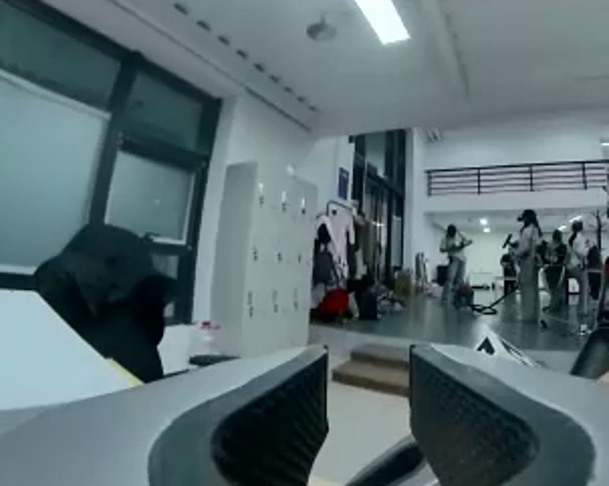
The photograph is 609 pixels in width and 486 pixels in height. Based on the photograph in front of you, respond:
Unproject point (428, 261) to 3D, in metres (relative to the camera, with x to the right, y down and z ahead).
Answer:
(2.034, 0.339, 4.797)

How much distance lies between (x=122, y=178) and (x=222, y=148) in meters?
0.93

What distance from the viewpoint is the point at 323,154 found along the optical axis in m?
4.09

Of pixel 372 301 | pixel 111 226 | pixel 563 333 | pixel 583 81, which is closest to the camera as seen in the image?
pixel 111 226

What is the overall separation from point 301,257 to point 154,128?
1838 mm

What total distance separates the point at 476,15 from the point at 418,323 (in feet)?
10.43

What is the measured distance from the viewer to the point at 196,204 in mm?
2874

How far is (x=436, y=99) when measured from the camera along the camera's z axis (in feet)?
9.20

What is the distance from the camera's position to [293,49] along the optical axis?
247.1cm

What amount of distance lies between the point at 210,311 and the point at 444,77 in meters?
3.08

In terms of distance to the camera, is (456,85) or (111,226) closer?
(111,226)

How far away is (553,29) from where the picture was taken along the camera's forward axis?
4.844 ft

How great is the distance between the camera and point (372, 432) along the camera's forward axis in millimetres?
1840

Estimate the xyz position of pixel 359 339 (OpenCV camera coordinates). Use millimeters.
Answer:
(533, 991, 3035)

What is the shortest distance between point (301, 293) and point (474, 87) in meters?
2.80

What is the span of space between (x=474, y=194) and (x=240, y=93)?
381.7 centimetres

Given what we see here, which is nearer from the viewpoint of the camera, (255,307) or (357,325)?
(255,307)

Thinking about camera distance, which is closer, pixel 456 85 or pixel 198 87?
pixel 456 85

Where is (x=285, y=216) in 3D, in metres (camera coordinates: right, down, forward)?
(-0.181, -0.239, 2.853)

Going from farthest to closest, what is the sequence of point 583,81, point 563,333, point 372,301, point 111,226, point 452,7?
point 372,301
point 563,333
point 583,81
point 452,7
point 111,226

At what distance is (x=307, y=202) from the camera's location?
3.12 metres

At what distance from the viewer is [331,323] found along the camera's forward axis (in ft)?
11.26

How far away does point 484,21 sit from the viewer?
1646 millimetres
